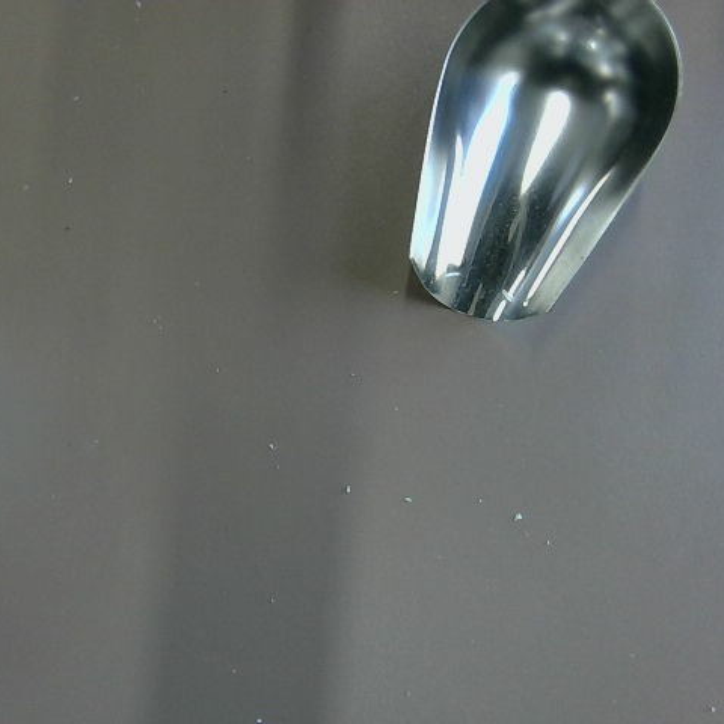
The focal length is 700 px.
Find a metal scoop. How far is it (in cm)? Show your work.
Location: (560, 89)
Edge pixels: (430, 125), (638, 177)
Apparent span = sqrt((638 - 430)^2 + (177 - 125)^2) = 214 px
Real span ≈ 9.0 cm
Distance from the camera = focal length * real span / apparent span = 700 * 9.0 / 214 = 29.4 cm
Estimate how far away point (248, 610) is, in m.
0.34
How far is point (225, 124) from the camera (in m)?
0.34
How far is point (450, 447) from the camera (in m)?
0.33
